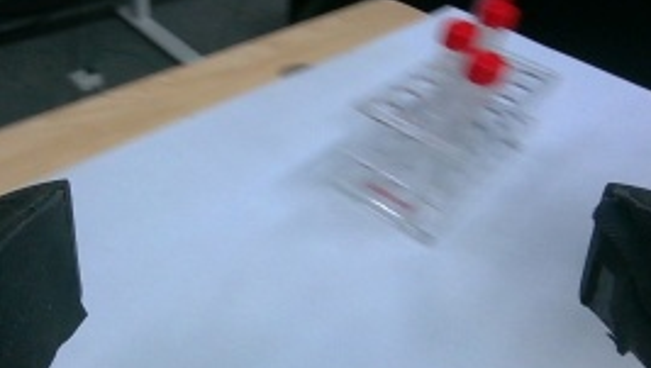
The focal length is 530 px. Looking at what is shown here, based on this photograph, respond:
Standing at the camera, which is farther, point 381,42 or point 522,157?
point 381,42

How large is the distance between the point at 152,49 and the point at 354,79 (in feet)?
4.52

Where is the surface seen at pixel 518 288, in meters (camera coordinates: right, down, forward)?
(0.119, 0.065, 0.340)

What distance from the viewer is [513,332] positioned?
1.029 ft

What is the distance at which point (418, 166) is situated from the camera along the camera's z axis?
13.31 inches

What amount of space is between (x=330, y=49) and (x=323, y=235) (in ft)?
0.97

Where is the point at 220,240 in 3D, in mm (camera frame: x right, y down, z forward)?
(-66, 35, 331)

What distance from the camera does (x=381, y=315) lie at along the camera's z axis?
307 millimetres

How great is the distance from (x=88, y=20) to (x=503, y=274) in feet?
6.06

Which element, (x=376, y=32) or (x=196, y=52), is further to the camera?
(x=196, y=52)

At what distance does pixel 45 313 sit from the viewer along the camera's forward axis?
3.01 inches

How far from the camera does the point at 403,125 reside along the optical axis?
330 millimetres

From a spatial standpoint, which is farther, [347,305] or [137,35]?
[137,35]

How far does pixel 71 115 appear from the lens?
43.4 centimetres

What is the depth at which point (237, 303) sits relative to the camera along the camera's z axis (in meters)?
0.30

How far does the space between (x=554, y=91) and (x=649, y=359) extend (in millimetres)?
507

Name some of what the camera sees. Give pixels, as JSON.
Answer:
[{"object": "blurred clear rack", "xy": [440, 140]}]

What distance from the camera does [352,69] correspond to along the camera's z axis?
0.52 meters
